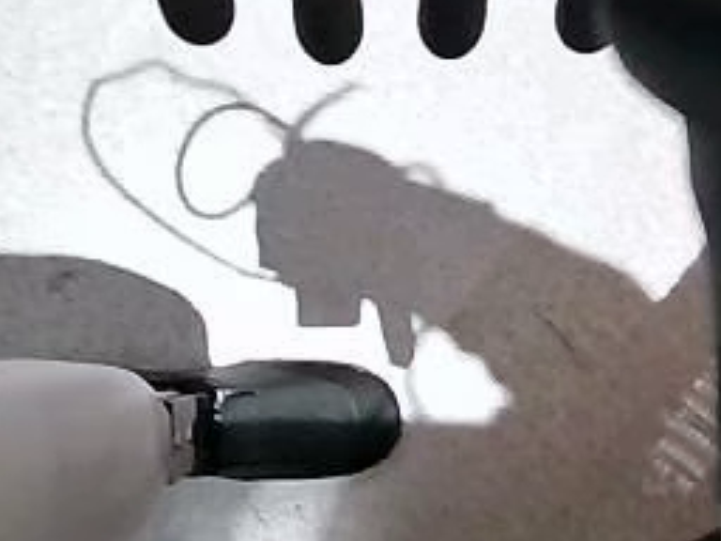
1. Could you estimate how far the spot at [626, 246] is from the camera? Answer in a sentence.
The distance between the lens and the spot at [626, 246] is 54.1 centimetres.
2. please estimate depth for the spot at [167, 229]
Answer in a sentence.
The spot at [167, 229] sits 51.7 centimetres from the camera.
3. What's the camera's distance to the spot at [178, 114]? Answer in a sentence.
The spot at [178, 114] appears at a camera distance of 52.3 centimetres.
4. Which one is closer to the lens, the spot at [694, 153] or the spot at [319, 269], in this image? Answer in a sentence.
From the camera's viewpoint, the closer of the spot at [694, 153] and the spot at [319, 269] is the spot at [694, 153].
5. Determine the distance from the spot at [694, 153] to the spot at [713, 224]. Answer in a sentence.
The 3D distance between the spot at [694, 153] and the spot at [713, 224] comes to 0.7 centimetres.
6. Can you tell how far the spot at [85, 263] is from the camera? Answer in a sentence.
The spot at [85, 263] lies at roughly 51.0 centimetres from the camera.
